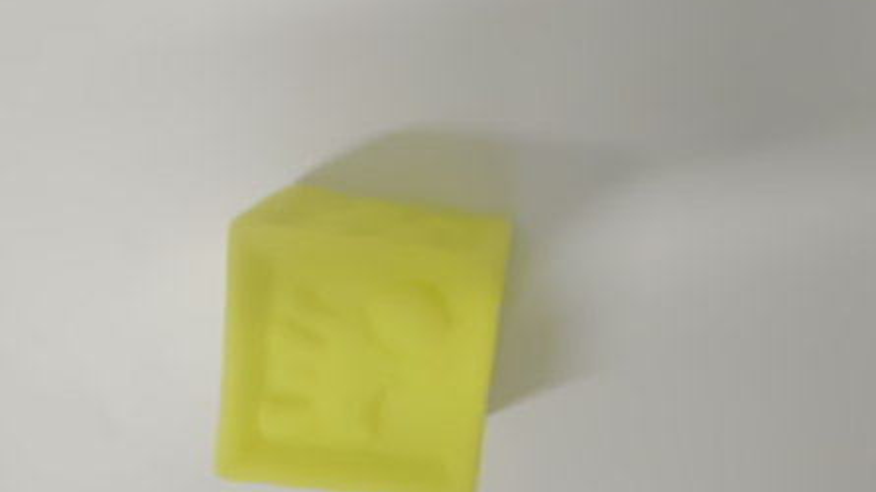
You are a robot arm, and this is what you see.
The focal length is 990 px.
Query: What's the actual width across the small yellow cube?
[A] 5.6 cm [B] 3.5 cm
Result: [A]
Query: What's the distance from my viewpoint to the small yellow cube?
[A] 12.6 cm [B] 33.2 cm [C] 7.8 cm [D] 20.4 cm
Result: [D]
